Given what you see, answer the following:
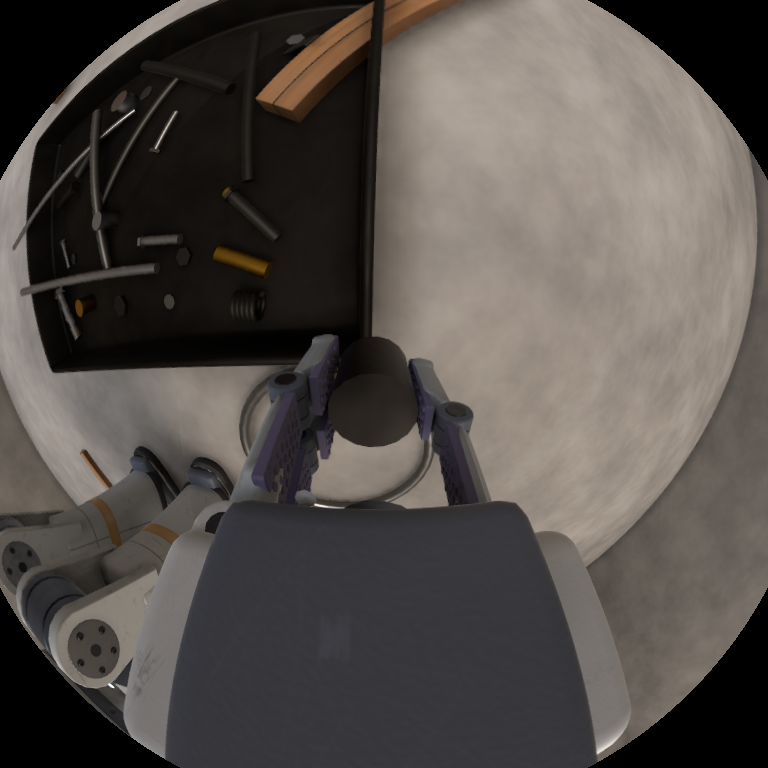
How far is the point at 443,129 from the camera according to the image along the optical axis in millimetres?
165

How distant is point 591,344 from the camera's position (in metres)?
0.285

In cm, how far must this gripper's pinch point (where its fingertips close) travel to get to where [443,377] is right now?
18.5

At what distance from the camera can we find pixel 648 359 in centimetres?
30.1

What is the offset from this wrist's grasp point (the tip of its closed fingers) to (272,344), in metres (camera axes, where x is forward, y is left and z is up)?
(0.097, 0.100, 0.039)

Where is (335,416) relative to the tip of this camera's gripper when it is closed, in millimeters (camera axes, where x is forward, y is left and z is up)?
(-19, 16, -12)

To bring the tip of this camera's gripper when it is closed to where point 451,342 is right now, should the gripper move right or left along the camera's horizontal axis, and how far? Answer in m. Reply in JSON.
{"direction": "right", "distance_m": 0.080}

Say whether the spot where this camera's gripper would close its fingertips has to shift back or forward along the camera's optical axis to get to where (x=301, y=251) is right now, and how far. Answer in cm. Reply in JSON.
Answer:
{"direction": "forward", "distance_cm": 8.4}

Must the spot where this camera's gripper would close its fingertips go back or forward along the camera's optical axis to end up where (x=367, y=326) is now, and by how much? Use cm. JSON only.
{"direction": "forward", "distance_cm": 6.4}

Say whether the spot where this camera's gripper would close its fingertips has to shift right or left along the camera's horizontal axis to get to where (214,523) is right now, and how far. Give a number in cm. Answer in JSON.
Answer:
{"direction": "left", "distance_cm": 2.8}

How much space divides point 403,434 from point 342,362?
0.153 feet

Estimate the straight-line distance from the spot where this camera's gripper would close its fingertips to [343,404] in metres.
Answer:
0.026

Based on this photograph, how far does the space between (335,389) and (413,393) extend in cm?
3.3

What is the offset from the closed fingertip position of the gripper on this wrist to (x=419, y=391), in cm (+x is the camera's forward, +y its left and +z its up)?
(-1.6, -2.1, -0.1)

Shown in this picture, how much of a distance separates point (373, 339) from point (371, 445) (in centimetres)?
5.6

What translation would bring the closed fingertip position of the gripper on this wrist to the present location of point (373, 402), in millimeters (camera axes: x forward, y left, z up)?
(-22, -1, -6)

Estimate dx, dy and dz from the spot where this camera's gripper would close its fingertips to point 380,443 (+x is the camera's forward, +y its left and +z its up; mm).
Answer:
(-10, -4, -26)

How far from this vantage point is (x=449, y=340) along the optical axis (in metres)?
0.279

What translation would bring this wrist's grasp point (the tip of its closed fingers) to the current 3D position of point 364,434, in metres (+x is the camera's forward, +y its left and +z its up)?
(-0.013, 0.004, -0.021)

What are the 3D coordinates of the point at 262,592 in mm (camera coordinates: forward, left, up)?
(14, 9, -16)
